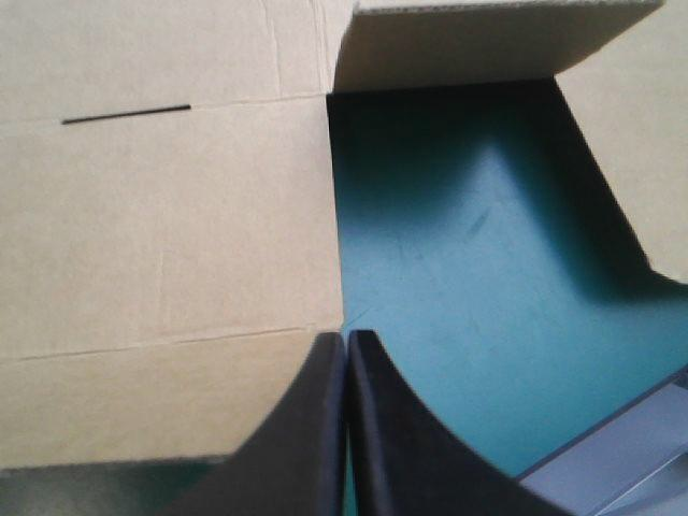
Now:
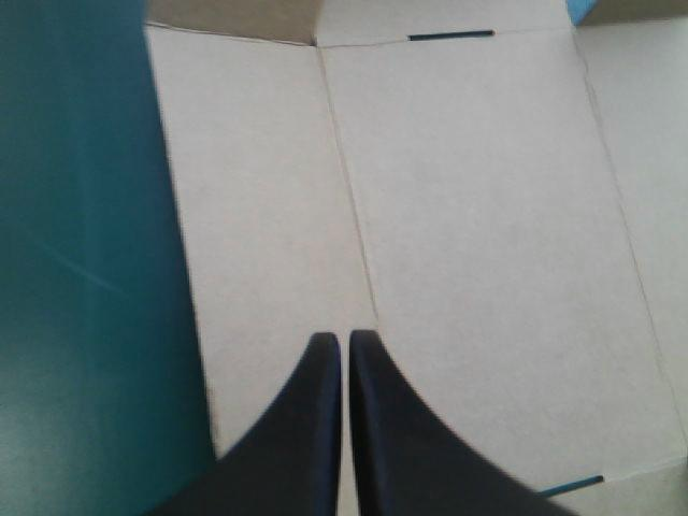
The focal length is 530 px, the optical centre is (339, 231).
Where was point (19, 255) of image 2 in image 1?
out of view
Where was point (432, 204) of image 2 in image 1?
out of view
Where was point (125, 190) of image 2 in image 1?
out of view
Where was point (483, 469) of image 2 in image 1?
on the gripper
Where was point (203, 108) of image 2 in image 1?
out of view
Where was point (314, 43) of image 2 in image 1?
out of view
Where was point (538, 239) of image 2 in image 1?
out of view
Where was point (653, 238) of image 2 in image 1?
out of view
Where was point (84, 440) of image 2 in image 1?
out of view
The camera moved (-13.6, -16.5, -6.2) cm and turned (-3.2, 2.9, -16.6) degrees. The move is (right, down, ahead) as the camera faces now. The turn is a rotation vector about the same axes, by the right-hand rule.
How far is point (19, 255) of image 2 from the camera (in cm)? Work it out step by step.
In image 1: out of view, so can't triangulate
Estimated depth: about 27.8 cm
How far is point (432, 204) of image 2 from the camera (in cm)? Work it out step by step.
In image 1: out of view, so can't triangulate
Estimated depth: about 32.9 cm
